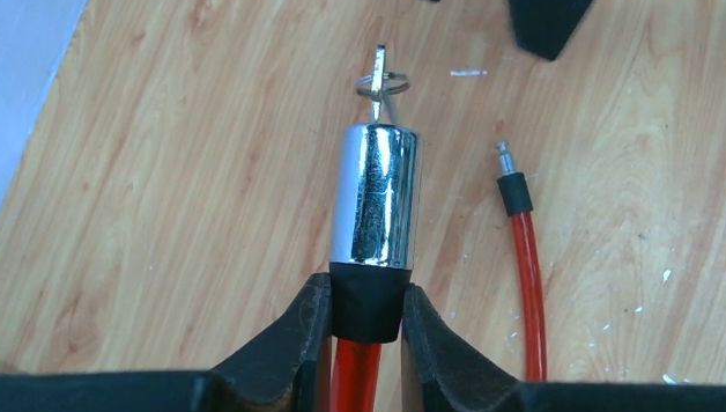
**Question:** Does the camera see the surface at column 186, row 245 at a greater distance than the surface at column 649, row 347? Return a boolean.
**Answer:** true

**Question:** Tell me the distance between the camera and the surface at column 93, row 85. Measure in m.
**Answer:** 0.491

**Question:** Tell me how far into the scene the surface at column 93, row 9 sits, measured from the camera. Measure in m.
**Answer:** 0.516

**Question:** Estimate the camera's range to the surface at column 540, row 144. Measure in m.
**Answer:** 0.335

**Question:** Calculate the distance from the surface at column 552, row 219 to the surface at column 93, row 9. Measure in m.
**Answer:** 0.488

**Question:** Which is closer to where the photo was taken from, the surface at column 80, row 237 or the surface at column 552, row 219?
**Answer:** surface at column 552, row 219

